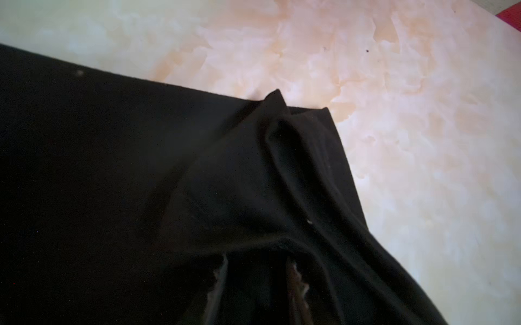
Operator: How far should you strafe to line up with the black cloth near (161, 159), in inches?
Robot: 2 inches to the left, approximately.
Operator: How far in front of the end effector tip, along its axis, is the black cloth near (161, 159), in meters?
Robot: 0.03 meters ahead.
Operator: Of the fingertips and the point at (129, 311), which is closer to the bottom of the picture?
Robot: The point at (129, 311) is nearer the bottom of the picture than the fingertips.
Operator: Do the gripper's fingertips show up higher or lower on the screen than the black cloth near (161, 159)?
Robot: The gripper's fingertips are lower in the image.
